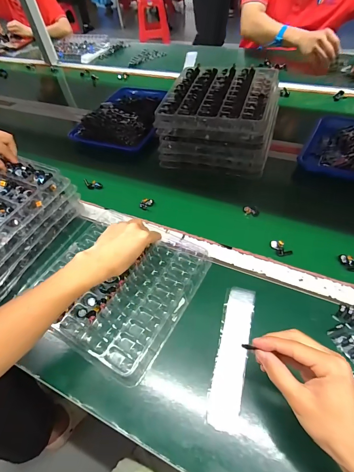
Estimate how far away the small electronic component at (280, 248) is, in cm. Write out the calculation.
Edges: (272, 240), (287, 255)
Actual size ≈ 4.1 cm
Size in the image = √((287 - 272)² + (255 - 240)²) = 21 px
Focal length ≈ 280 px
Depth = focal length × actual size / size in the image = 280 × 4.1 / 21 = 54.7 cm
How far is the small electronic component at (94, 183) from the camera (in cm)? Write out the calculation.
Edges: (84, 183), (103, 187)
Actual size ≈ 4.8 cm
Size in the image = √((103 - 84)² + (187 - 183)²) = 19 px
Depth = focal length × actual size / size in the image = 280 × 4.8 / 19 = 70.7 cm
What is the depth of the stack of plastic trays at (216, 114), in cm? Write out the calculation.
Edges: (154, 121), (276, 121)
Actual size ≈ 31.3 cm
Size in the image = 276 - 154 = 122 px
Depth = focal length × actual size / size in the image = 280 × 31.3 / 122 = 71.8 cm
